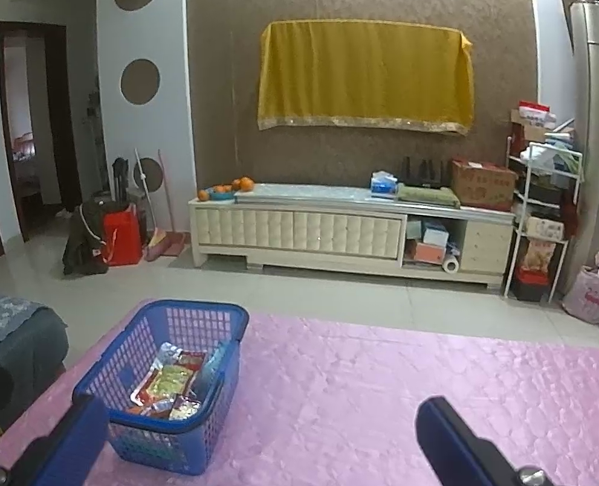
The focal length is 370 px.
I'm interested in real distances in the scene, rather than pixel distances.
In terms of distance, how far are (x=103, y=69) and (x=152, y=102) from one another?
481mm

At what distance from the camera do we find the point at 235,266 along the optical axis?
2044 mm

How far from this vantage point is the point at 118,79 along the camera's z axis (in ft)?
6.768

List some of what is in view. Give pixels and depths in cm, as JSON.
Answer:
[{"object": "table", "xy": [381, 425], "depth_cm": 48.5}, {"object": "white TV cabinet", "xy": [320, 232], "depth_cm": 187.3}, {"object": "basket", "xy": [157, 449], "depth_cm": 36.6}]

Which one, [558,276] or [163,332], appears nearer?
[163,332]

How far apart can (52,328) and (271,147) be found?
1.615 meters

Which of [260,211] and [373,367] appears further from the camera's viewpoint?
[260,211]

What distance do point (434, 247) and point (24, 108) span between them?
4362mm

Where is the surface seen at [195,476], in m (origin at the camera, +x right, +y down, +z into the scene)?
(-0.128, 0.295, 0.390)

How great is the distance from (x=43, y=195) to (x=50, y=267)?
6.244ft

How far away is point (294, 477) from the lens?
398 mm

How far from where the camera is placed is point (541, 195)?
1557mm

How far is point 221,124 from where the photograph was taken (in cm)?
212.8

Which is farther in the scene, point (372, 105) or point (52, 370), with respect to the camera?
point (372, 105)

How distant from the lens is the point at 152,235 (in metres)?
2.258

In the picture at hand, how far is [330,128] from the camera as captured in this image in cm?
202.0

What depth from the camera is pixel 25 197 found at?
139.50 inches

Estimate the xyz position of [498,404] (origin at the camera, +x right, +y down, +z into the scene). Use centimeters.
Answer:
(34.0, 25.4, 51.1)
